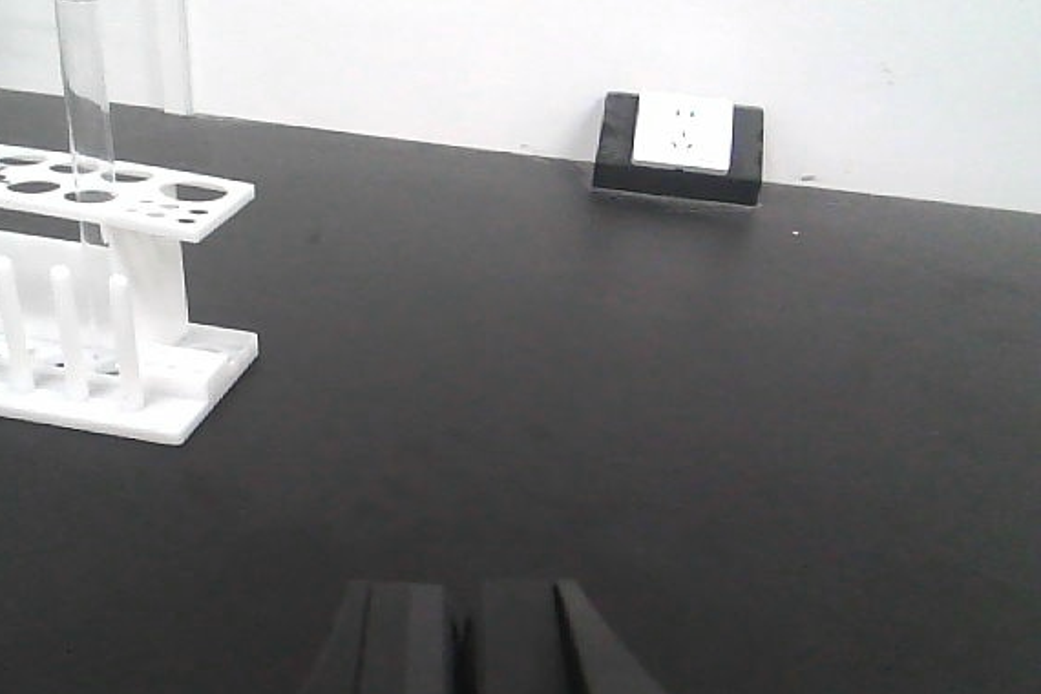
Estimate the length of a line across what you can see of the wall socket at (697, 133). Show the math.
Physical span ≈ 8.6 cm
Edges: (636, 127), (730, 137)
Span in pixels = √((730 - 636)² + (137 - 127)²) = 95 px
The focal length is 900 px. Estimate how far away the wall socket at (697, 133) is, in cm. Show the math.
Depth = focal length · physical span / span in pixels = 900 · 8.6 / 95 = 81.5 cm
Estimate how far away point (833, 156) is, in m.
0.86
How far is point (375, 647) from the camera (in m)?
0.10
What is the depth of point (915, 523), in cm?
41.2
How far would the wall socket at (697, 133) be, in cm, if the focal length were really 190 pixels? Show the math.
Depth = focal length · physical span / span in pixels = 190 · 8.6 / 95 = 17.2 cm
